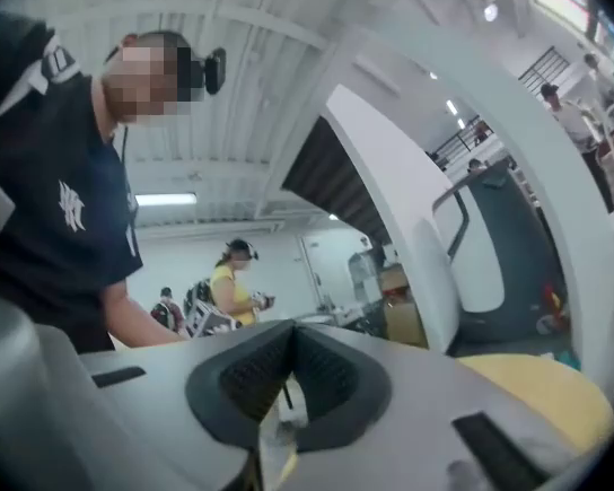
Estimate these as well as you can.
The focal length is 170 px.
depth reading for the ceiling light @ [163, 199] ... 6 feet
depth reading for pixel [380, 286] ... 6 feet
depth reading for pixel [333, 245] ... 14 feet
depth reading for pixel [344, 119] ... 5 feet
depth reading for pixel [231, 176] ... 7 feet
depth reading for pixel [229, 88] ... 4 feet
